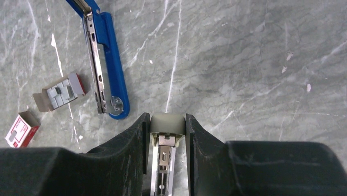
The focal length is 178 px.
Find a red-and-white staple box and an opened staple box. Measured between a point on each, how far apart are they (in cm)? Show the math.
Red-and-white staple box: at (21, 130), depth ~ 31.4 cm
Opened staple box: at (60, 92), depth ~ 28.9 cm
Difference in the image plane ~ 11.0 cm
Depth difference = 31.4 - 28.9 = 2.5 cm
Distance = sqrt(difference in the image plane**2 + depth difference**2) = sqrt(11.0**2 + 2.5**2) = 11.3 cm
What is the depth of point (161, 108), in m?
0.245
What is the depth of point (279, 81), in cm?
19.9
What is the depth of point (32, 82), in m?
0.315
